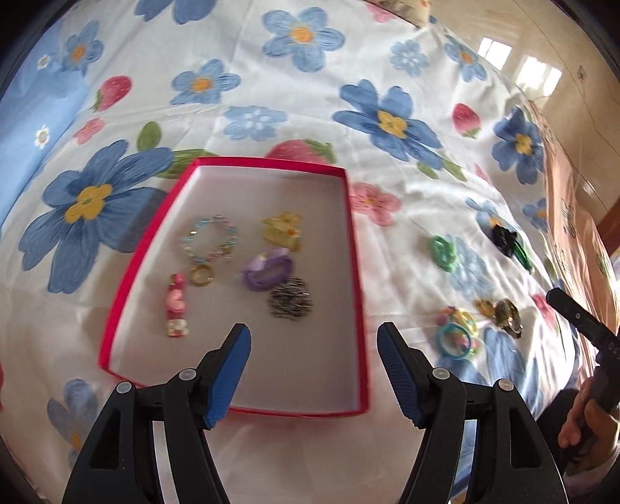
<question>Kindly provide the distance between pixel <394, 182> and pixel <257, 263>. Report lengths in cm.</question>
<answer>Close to 26 cm.</answer>
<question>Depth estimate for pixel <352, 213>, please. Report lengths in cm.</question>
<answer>It's 25 cm away.</answer>
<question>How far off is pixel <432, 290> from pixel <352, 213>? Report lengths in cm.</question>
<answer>roughly 13 cm</answer>
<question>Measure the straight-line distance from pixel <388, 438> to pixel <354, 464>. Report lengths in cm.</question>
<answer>It comes to 3 cm.</answer>
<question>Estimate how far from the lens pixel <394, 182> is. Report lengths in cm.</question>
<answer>Roughly 35 cm from the viewpoint.</answer>
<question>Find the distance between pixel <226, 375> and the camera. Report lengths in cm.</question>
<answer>It's roughly 8 cm from the lens.</answer>
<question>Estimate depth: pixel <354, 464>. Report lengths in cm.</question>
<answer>It's roughly 12 cm from the lens.</answer>
